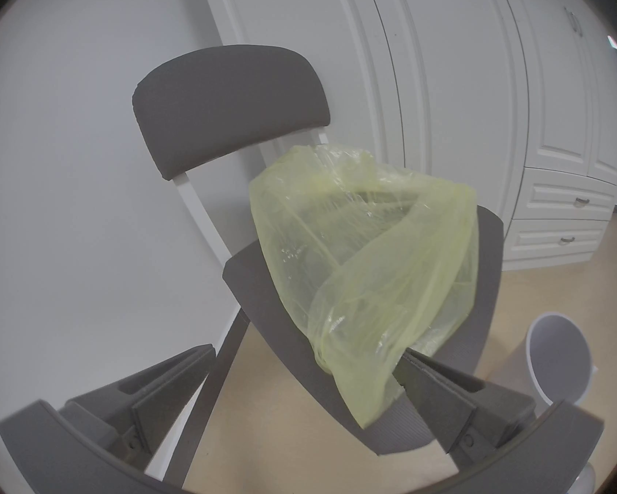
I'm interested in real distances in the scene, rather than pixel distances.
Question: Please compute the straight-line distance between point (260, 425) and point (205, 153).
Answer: 68.9 cm.

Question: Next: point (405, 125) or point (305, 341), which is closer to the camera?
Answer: Point (305, 341).

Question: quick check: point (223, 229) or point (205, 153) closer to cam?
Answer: Point (205, 153).

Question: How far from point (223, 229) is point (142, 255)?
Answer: 31.2 cm.

